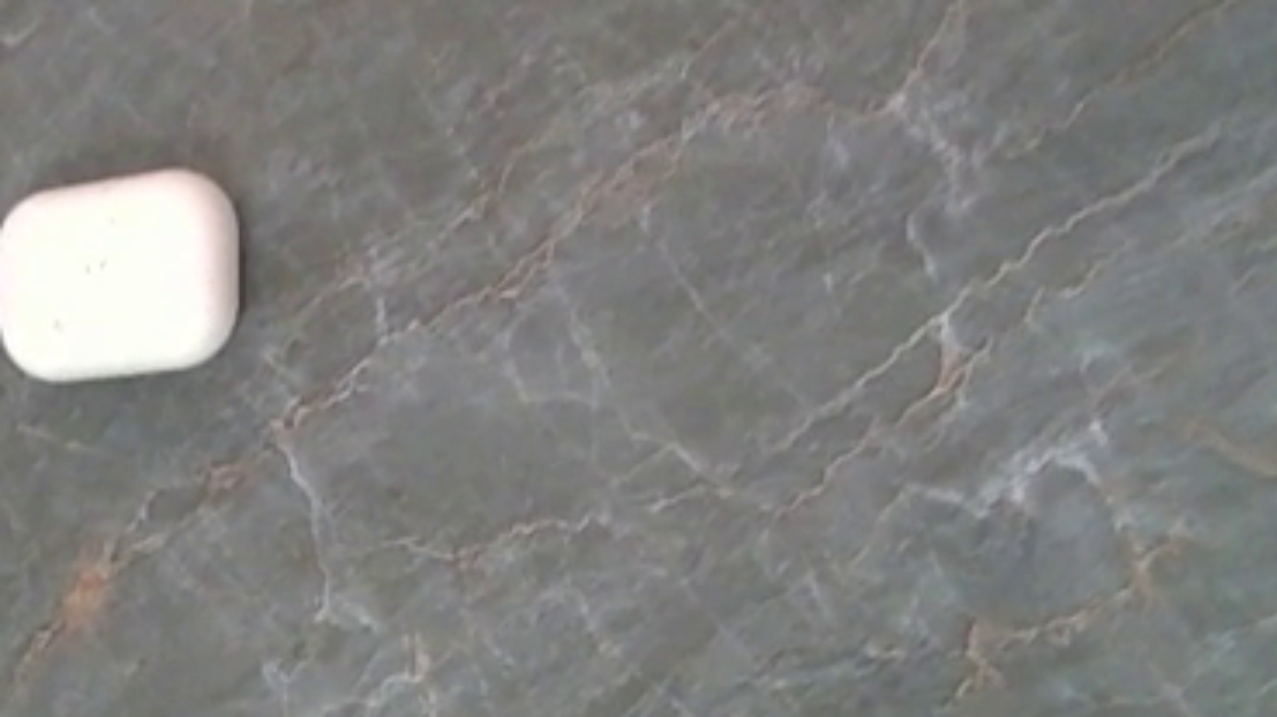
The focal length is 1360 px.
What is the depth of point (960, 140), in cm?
25.7
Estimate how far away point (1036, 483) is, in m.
0.245
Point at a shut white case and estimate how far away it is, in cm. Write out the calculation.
Location: (119, 275)
Edge pixels: (107, 183), (130, 376)
Size in the image = √((130 - 107)² + (376 - 183)²) = 194 px
True size ≈ 4.3 cm
Depth = focal length × true size / size in the image = 1360 × 4.3 / 194 = 30.1 cm
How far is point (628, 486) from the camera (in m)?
0.271
